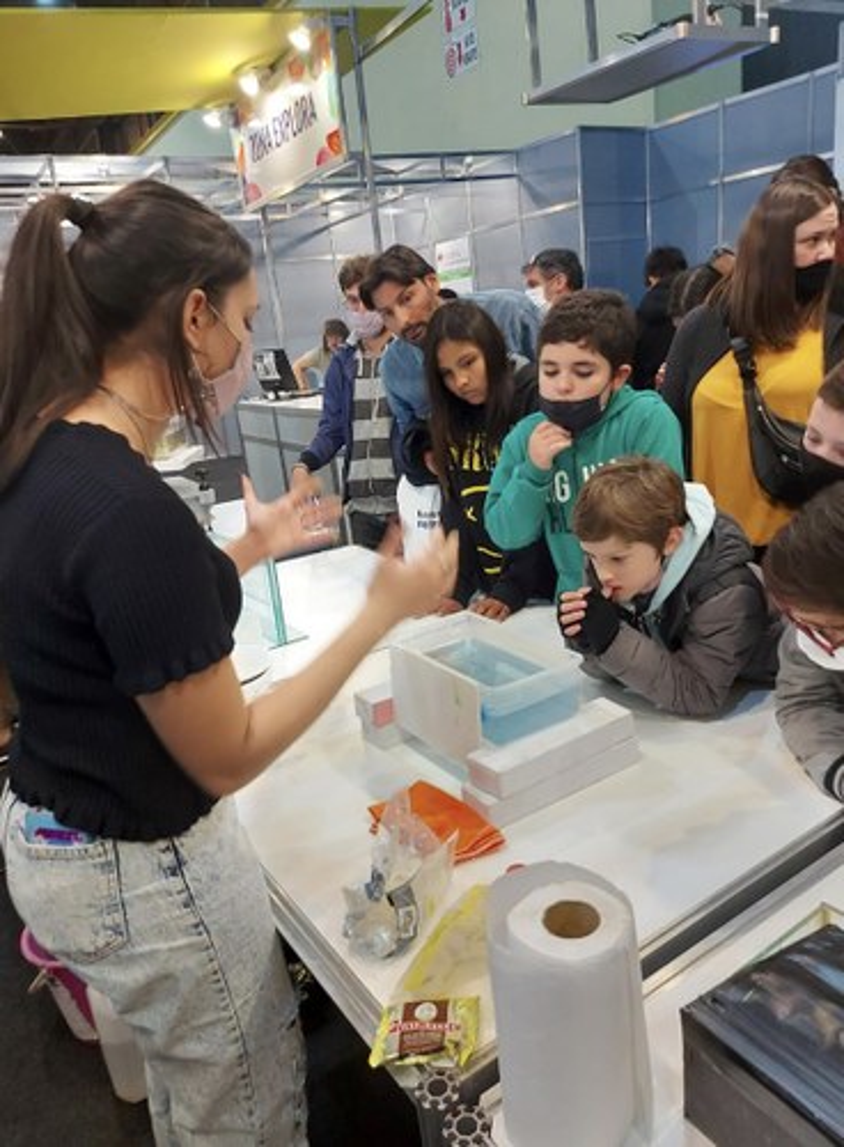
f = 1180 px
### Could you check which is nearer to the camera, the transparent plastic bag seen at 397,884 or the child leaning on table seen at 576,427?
The transparent plastic bag.

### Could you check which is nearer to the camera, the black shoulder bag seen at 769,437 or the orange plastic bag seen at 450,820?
The orange plastic bag.

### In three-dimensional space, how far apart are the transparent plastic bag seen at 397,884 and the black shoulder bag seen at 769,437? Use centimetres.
Around 101.6 cm.

